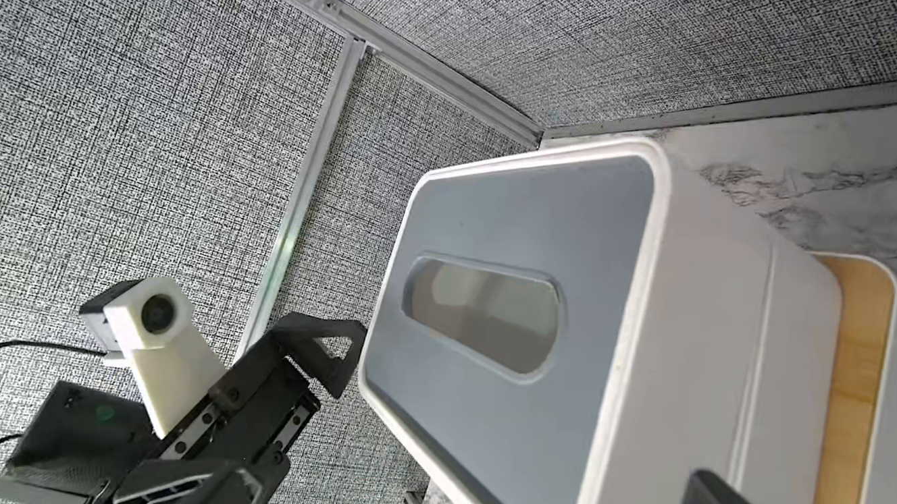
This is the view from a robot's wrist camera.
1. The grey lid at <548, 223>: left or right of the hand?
right
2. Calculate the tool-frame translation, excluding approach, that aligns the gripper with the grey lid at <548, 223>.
right by 1.1 inches; up by 0.8 inches
